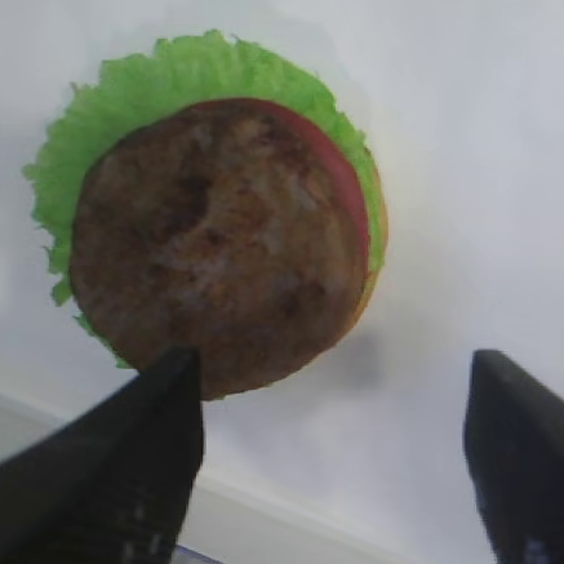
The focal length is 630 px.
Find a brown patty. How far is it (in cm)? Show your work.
Position in the image: (217, 244)
Opposite edges: (132, 133), (292, 372)
Apparent span = √((292 − 132)² + (372 − 133)²) = 288 px
Physical span ≈ 8.8 cm
Depth = focal length × physical span / apparent span = 630 × 8.8 / 288 = 19.2 cm
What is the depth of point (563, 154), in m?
0.208
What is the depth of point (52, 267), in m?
0.218
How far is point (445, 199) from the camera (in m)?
0.216
